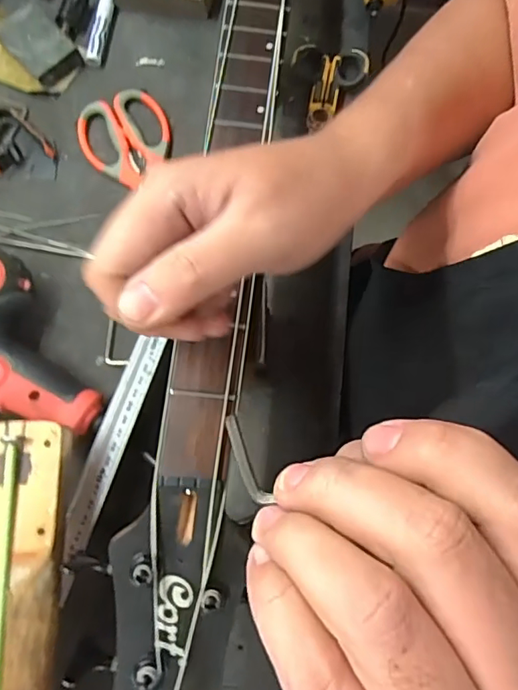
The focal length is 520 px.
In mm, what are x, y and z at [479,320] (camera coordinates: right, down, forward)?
(122, -14, 281)

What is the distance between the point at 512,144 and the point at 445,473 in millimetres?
203

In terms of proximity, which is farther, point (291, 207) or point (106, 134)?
point (106, 134)

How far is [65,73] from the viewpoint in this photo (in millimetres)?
506

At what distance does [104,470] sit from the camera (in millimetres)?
379

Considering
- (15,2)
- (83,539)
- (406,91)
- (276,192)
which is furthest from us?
(15,2)

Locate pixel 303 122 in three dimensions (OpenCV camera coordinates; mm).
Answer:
(43, -212, 475)

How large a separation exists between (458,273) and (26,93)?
0.459m

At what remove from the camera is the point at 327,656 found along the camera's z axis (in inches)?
5.54

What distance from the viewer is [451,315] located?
1.013ft

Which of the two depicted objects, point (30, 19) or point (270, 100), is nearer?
point (270, 100)

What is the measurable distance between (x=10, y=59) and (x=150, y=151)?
7.52 inches

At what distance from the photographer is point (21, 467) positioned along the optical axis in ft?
1.117

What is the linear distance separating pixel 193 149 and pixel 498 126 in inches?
11.55

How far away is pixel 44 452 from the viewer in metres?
0.343

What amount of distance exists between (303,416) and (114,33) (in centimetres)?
43.4

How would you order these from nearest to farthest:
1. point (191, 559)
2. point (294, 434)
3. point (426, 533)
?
1. point (426, 533)
2. point (191, 559)
3. point (294, 434)

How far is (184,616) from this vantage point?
307 millimetres

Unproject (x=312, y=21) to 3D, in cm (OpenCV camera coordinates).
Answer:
(5.7, -34.2, 51.9)

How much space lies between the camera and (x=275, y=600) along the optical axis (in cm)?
15.3

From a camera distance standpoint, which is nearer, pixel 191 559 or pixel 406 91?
pixel 406 91

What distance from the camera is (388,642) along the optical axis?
127 mm

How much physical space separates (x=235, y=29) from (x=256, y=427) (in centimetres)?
32.3
